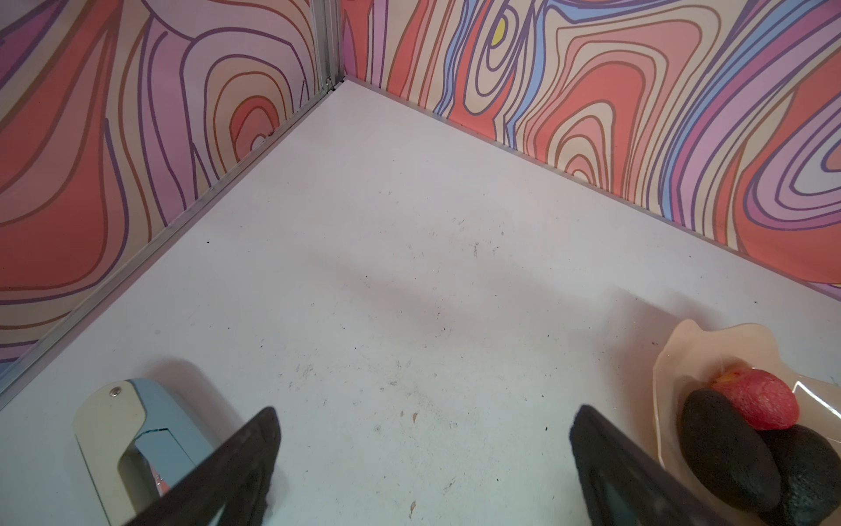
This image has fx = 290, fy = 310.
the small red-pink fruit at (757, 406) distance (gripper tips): 38.2 cm.
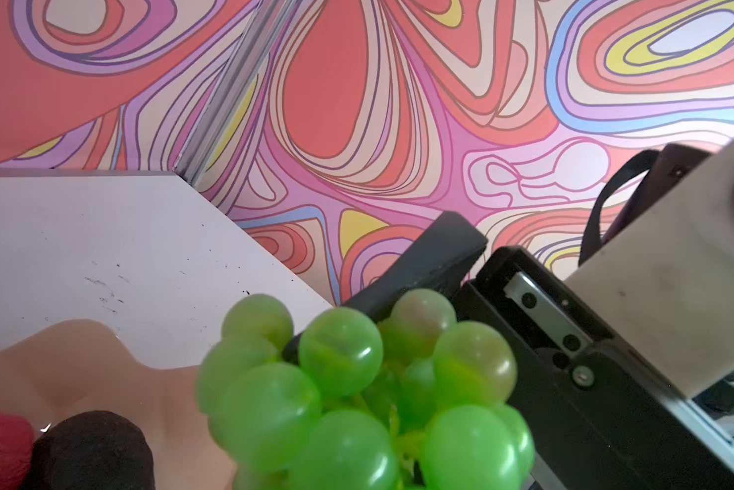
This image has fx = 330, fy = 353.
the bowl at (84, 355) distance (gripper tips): 25.6 cm.
